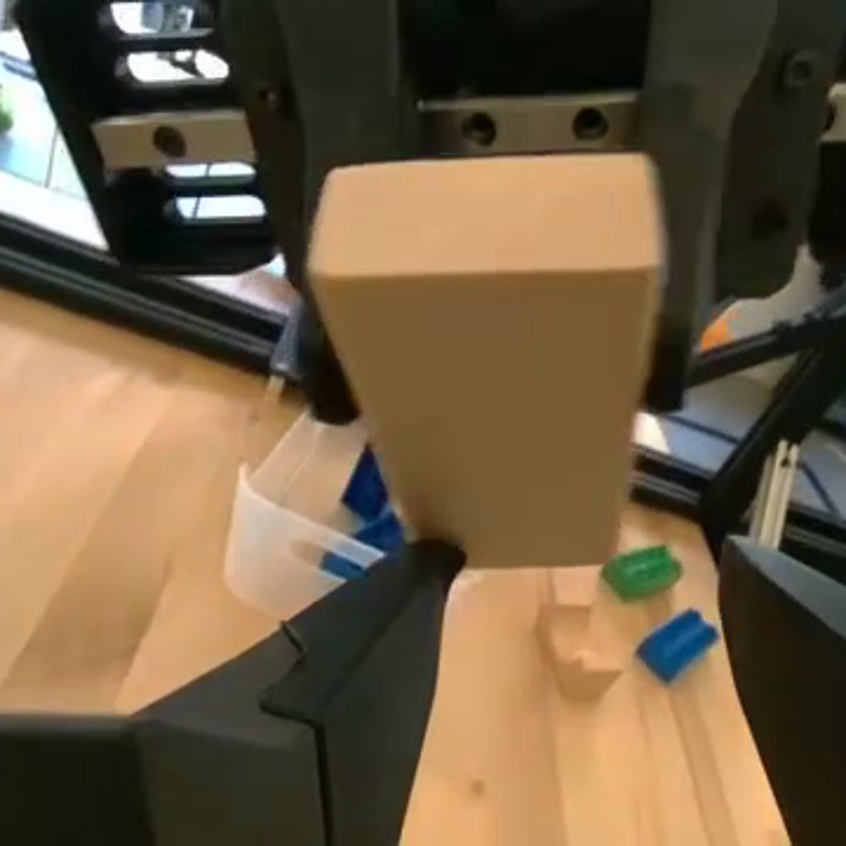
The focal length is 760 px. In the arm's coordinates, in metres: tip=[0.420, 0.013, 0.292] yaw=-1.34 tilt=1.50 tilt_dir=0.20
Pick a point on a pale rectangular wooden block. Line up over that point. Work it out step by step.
Pale rectangular wooden block: pixel (482, 259)
Going straight down, the gripper lands at: (572, 562)
Gap right in the picture: about -0.031 m
Gap up in the picture: about -0.012 m, ignoring height (the point only appears above the landing spot because of the viewpoint)
Picture right, in the arm's axes = (cos(yaw), sin(yaw)) = (cos(-1.34), sin(-1.34)) = (0.229, -0.973)
Picture up, in the arm's axes = (-sin(yaw), cos(yaw)) = (0.973, 0.229)
Move = gap right * picture right + gap up * picture up = -0.031 * (0.229, -0.973) + (-0.012) * (0.973, 0.229) = (-0.019, 0.027) m
Goal = tip + move = (0.420, 0.013) + (-0.019, 0.027) = (0.401, 0.040) m
Length of the move = sqrt((-0.019)^2 + 0.027^2) = 0.033 m
Lined up before moving (within 0.02 m)? 0.033 >= 0.02, so no
